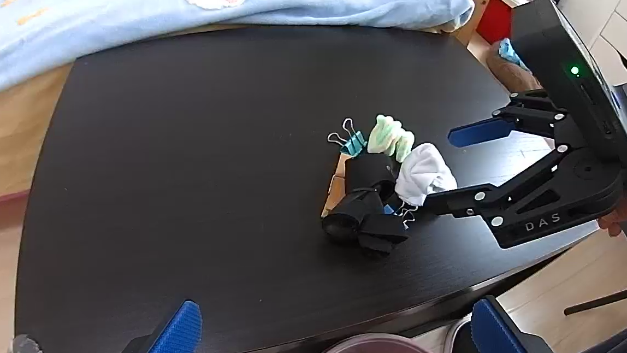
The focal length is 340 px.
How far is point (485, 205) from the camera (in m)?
0.189
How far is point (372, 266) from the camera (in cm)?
24.0
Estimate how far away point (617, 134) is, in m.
0.119
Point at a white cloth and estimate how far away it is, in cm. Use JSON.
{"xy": [425, 174], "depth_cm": 23.6}
